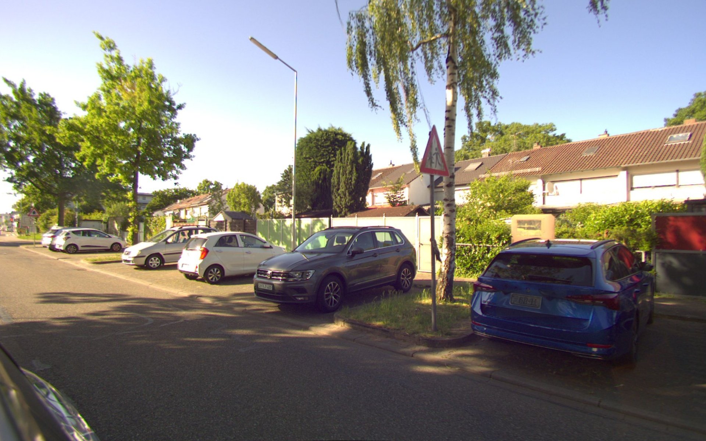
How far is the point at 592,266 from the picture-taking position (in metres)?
6.18

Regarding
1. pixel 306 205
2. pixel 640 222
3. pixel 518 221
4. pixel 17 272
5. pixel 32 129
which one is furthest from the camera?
pixel 32 129

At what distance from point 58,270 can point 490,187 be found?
22426 mm

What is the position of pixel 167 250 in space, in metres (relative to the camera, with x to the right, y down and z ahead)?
(-7.20, 1.20, 14.66)

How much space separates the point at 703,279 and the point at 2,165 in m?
43.8

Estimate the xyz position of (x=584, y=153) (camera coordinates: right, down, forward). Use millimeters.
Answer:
(16933, -4576, 26248)

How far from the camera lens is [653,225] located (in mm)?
8328

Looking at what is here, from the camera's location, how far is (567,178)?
25.5 m

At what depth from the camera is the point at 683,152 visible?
20.5 m

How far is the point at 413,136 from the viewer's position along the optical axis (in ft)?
26.1

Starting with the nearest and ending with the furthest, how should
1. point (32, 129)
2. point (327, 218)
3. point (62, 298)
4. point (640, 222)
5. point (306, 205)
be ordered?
point (62, 298)
point (640, 222)
point (327, 218)
point (306, 205)
point (32, 129)

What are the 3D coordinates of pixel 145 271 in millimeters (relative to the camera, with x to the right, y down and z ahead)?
(-7650, 1901, 13862)

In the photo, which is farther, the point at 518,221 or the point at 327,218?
the point at 327,218

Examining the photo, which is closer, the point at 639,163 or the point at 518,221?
the point at 518,221

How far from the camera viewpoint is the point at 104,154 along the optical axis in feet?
61.2

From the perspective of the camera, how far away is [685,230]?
7957 mm

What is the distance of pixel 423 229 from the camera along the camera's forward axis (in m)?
12.2

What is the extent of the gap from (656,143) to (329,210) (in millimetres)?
21351

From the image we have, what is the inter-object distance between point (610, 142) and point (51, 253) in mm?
38570

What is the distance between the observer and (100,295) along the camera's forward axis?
8391mm

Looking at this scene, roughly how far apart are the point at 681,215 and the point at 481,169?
82.7ft

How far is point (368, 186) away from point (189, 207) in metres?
59.1

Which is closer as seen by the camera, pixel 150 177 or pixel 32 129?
pixel 150 177
